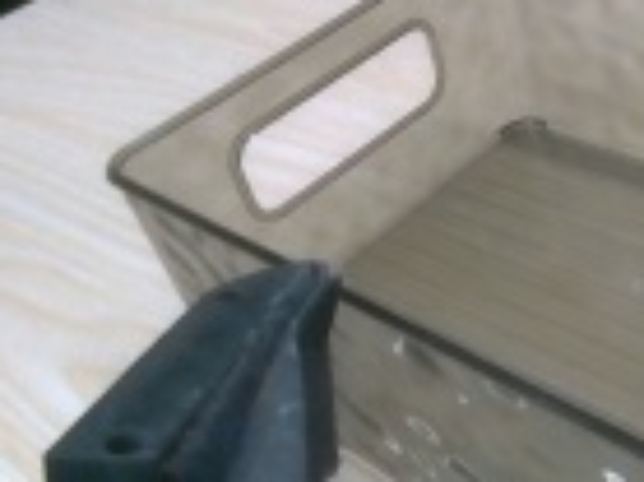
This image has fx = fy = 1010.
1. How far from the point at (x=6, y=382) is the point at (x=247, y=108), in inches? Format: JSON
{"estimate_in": 5}
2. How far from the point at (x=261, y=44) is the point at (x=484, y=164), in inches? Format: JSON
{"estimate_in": 7}
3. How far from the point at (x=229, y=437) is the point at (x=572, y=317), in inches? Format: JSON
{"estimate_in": 9}
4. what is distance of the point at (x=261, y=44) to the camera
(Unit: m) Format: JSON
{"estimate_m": 0.49}
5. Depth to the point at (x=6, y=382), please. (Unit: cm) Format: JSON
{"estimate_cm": 35}
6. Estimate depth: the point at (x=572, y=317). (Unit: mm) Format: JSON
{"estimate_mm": 296}
